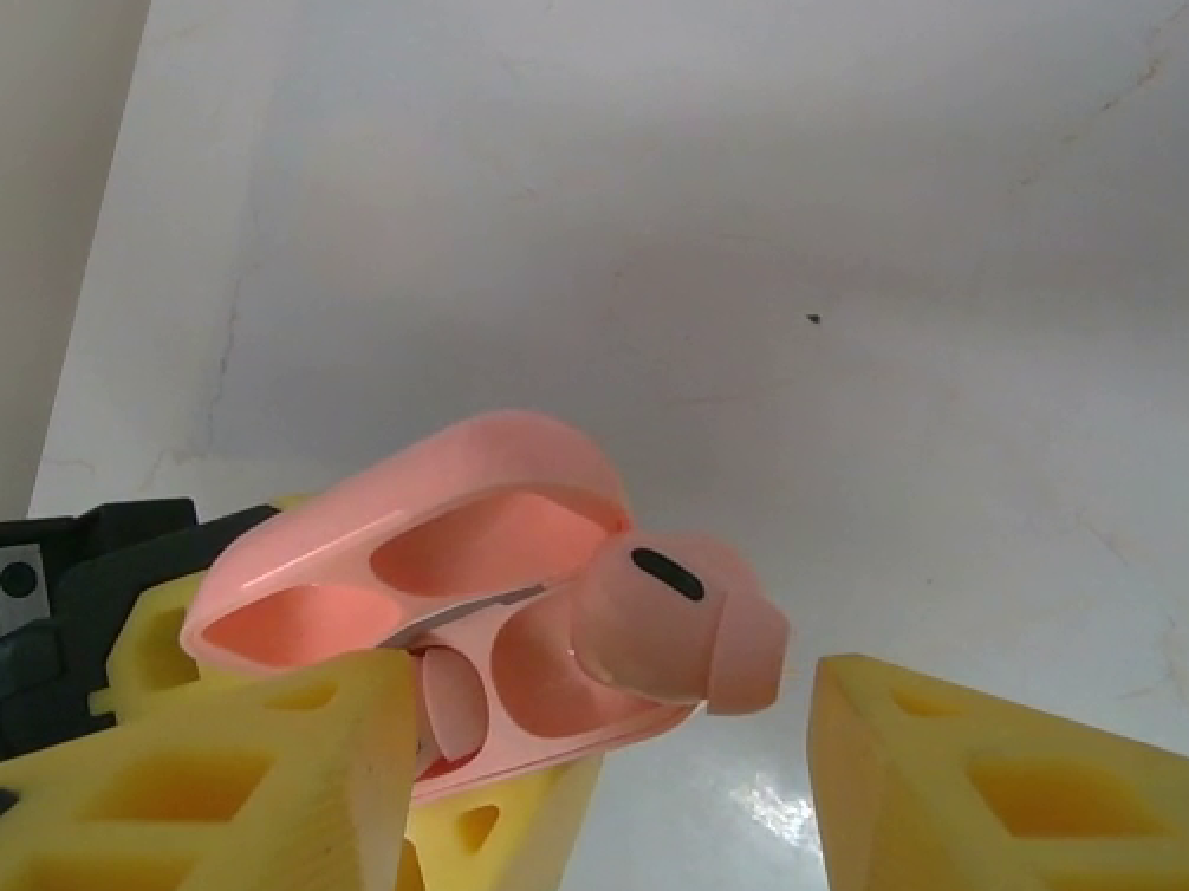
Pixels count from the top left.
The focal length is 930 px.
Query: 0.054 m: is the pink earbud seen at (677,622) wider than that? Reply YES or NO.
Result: NO
